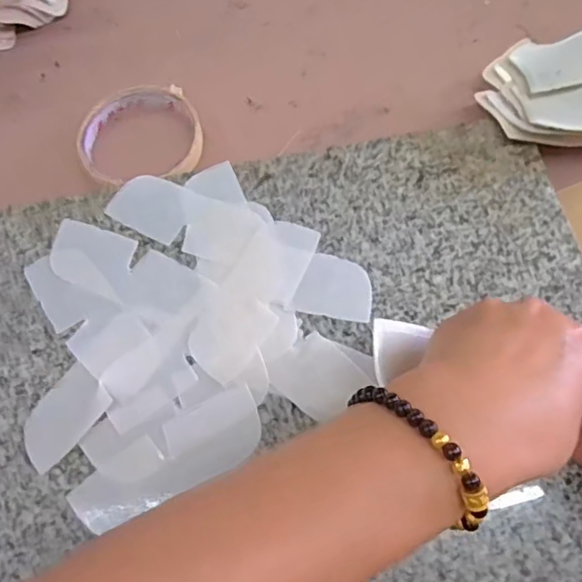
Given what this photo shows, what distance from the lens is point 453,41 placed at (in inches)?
17.43

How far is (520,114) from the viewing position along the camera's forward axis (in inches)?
14.64

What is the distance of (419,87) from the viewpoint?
42.5 cm

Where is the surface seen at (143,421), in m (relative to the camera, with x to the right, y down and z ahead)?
(-0.081, 0.072, 0.312)

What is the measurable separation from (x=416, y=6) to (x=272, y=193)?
22.0 centimetres

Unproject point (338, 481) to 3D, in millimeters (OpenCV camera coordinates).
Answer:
(15, 62, 184)

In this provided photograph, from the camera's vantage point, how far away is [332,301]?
1.111ft

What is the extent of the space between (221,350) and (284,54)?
25.0cm

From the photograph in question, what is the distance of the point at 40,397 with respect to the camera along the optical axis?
322 mm

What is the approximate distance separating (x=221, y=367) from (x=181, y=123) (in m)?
0.192

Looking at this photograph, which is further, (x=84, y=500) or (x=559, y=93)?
(x=559, y=93)

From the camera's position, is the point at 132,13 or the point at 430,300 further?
the point at 132,13

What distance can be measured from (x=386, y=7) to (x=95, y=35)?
9.23 inches

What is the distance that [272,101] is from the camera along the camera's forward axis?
1.399ft

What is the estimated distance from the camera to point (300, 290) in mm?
341

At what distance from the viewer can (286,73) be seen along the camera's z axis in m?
0.435

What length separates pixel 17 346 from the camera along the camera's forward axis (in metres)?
0.333

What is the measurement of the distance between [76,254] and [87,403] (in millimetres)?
95

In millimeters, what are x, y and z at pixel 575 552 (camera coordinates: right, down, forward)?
(144, 132, 286)

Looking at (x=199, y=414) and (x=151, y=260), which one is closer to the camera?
(x=199, y=414)

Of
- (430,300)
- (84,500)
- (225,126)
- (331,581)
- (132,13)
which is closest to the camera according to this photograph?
(331,581)

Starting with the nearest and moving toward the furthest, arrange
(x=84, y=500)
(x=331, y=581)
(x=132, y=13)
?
(x=331, y=581) < (x=84, y=500) < (x=132, y=13)

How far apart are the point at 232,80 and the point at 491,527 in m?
0.348
